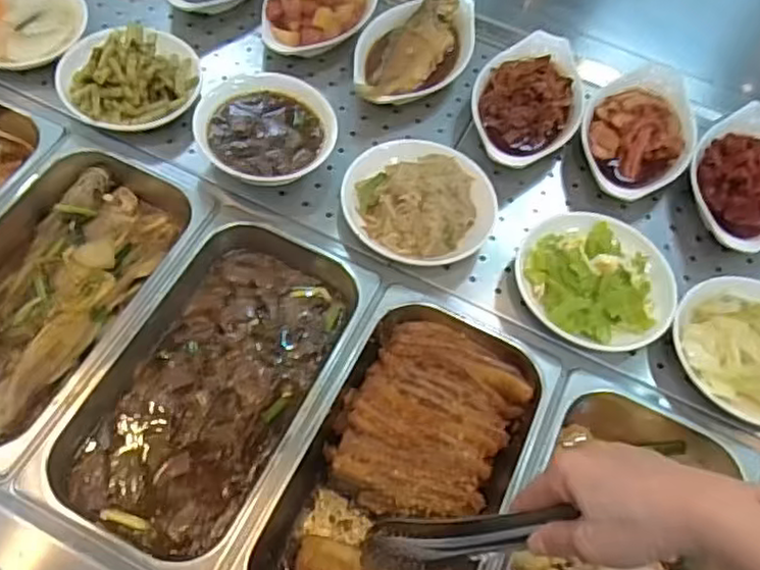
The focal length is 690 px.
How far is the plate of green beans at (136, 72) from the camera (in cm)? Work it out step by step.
Edges: (54, 78), (200, 78)
Physical size ≈ 14.7 cm
Size in pixels = 200 - 54 = 146 px
Distance from the camera = focal length × physical size / size in pixels = 690 × 14.7 / 146 = 69.5 cm
